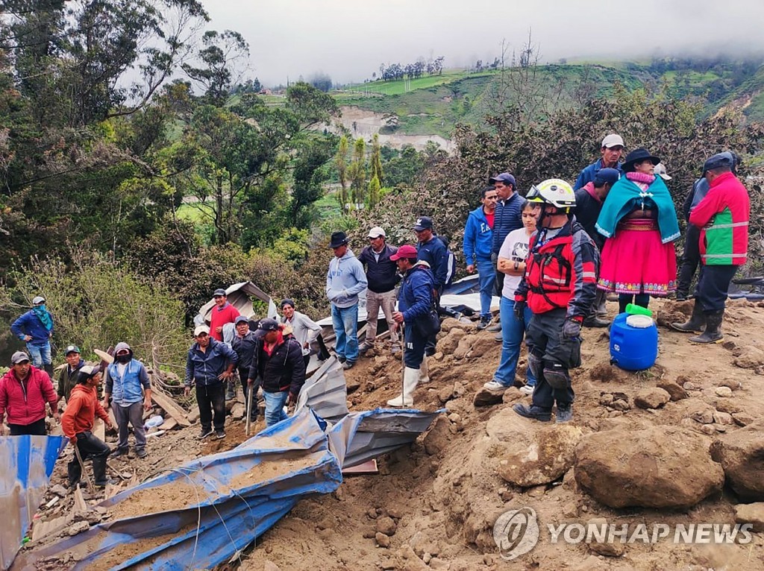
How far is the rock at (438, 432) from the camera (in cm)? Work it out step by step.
Edges: (450, 421), (426, 453)
True size ≈ 35.4 cm
Apparent size = sqrt((450 - 426)^2 + (453 - 421)^2) = 40 px
Focal length ≈ 530 px
Distance = focal length * true size / apparent size = 530 * 35.4 / 40 = 469.1 cm
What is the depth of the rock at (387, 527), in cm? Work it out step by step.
Edges: (375, 527), (396, 527)
True size ≈ 16.3 cm
Apparent size = 396 - 375 = 21 px
Distance = focal length * true size / apparent size = 530 * 16.3 / 21 = 411.4 cm
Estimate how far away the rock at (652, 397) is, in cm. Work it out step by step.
Edges: (633, 397), (670, 397)
True size ≈ 26.8 cm
Apparent size = 670 - 633 = 37 px
Distance = focal length * true size / apparent size = 530 * 26.8 / 37 = 383.9 cm
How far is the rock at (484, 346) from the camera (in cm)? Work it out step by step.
Edges: (468, 354), (495, 339)
True size ≈ 37.9 cm
Apparent size = sqrt((495 - 468)^2 + (354 - 339)^2) = 31 px
Distance = focal length * true size / apparent size = 530 * 37.9 / 31 = 648.0 cm
